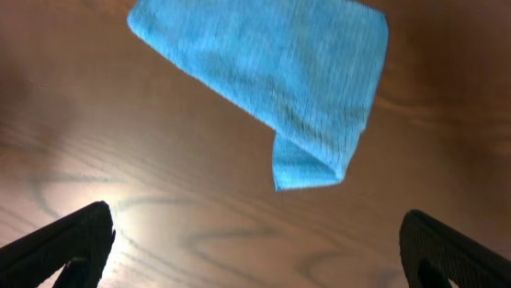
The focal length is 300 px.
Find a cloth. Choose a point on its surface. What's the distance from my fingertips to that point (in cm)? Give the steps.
Where the fingertips would meet: at (254, 230), depth ≈ 9.5 cm
Cloth: at (280, 43), depth ≈ 34.4 cm
Forward = object depth − fingertip depth = 34.4 − 9.5 = 24.9 cm
Right of the fingertips ≈ 3.0 cm
Down from the fingertips ≈ -12.4 cm
Straight-line distance = √(forward² + right² + down²) = √(24.9² + 3.0² + (-12.4)²) = 28.0 cm
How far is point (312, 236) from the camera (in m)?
0.36
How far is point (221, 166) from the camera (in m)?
0.35
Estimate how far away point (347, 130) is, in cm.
34.1
